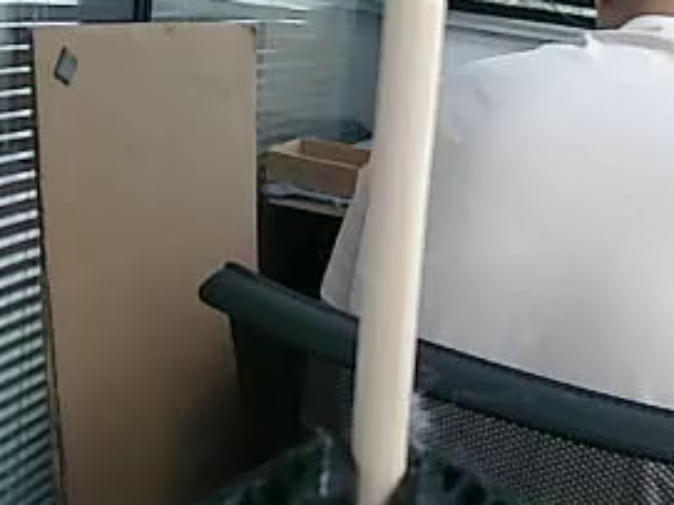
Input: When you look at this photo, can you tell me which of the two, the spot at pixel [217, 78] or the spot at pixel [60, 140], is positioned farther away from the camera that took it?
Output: Measured from the camera, the farther of the spot at pixel [217, 78] and the spot at pixel [60, 140] is the spot at pixel [217, 78].
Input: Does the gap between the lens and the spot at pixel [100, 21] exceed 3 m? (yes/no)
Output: no
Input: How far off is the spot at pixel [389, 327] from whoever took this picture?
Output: The camera sees the spot at pixel [389, 327] at a depth of 0.13 m.
